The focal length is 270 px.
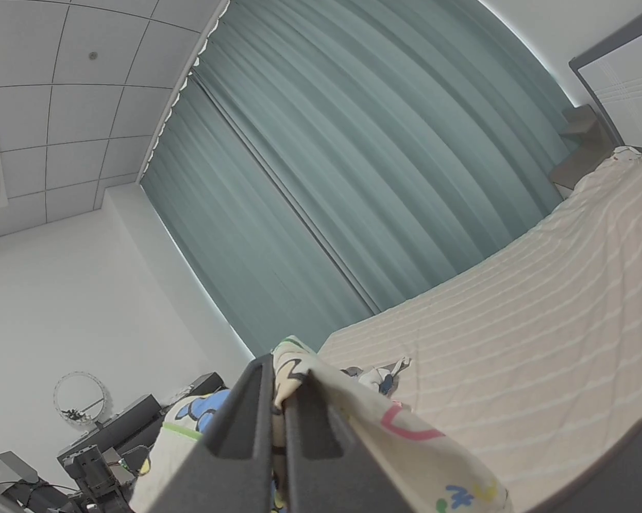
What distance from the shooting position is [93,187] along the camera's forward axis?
7.235 feet

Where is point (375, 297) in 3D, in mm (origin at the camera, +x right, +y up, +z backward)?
(393, -292, -1929)

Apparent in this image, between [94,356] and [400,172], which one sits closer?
[400,172]

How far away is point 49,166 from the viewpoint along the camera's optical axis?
151.7cm

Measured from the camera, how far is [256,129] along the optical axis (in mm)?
1820

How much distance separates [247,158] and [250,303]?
1.375m

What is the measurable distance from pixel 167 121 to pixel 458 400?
302.7cm

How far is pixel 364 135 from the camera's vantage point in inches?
60.47

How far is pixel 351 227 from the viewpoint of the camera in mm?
1810

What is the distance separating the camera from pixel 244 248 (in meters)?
2.310

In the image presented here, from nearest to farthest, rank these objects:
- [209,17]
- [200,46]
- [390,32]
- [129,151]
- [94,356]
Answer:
[390,32] < [209,17] < [200,46] < [94,356] < [129,151]

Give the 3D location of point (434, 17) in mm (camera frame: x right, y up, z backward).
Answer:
(699, 1270, -1090)

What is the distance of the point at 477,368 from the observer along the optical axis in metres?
0.730

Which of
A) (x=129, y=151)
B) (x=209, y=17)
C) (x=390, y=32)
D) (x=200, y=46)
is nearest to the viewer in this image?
(x=390, y=32)

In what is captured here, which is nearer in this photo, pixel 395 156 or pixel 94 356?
pixel 395 156

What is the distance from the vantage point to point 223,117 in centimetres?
190.2

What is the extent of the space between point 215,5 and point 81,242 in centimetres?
283.7

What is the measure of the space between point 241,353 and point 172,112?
104.71 inches

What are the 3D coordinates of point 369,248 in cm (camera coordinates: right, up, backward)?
(32.5, 5.1, -181.4)

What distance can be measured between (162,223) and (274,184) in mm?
1741

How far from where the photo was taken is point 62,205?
201.5cm

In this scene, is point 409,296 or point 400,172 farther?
point 409,296

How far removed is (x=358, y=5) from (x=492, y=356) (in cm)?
185.0
